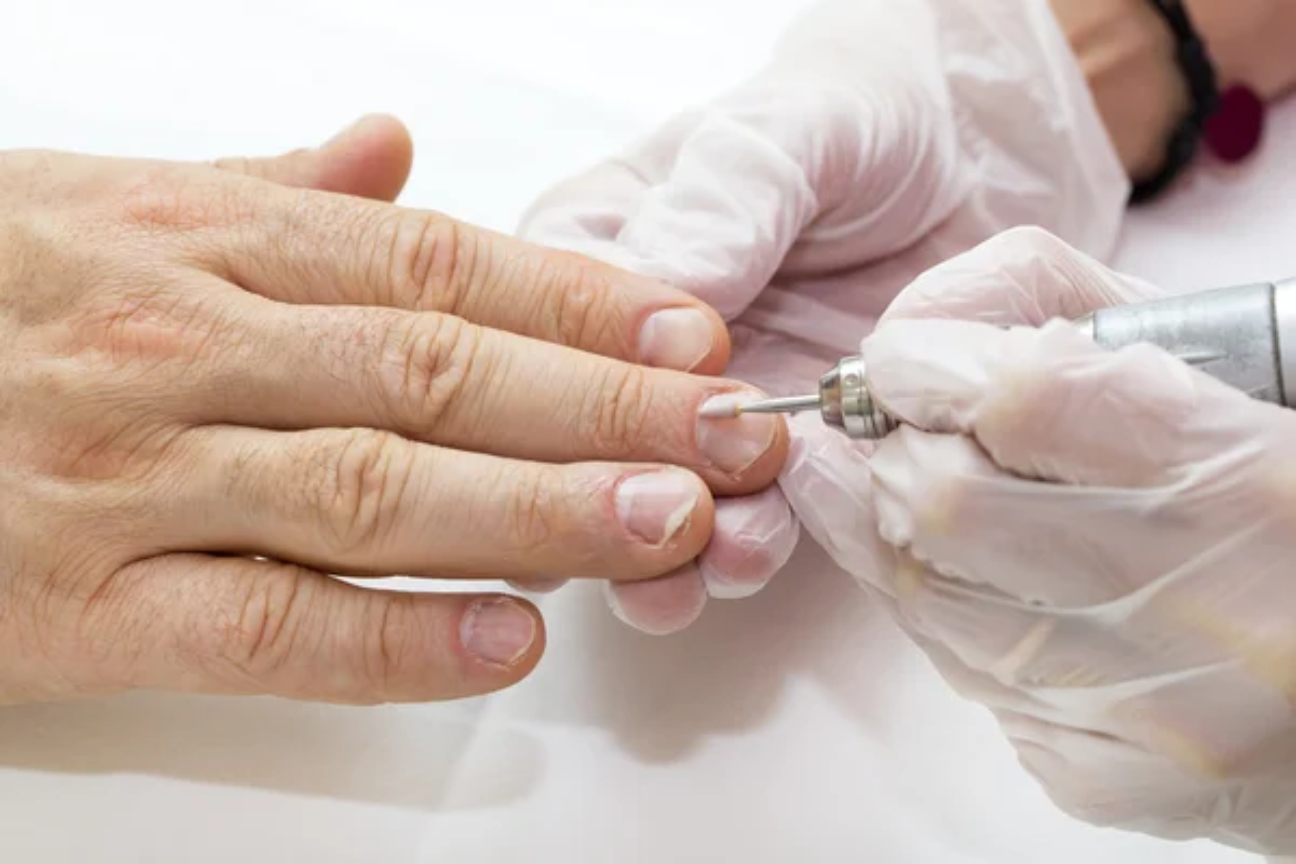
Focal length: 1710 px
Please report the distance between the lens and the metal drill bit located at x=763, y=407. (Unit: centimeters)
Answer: 24.9 centimeters
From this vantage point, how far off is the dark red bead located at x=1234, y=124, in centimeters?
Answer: 34.7 centimeters
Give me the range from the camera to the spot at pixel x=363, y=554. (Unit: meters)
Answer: 0.262 meters
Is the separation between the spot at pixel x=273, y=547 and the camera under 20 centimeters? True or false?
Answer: False
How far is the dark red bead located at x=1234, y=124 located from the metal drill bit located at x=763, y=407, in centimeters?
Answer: 15.3 centimeters
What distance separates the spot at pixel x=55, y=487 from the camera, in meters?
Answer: 0.270 meters
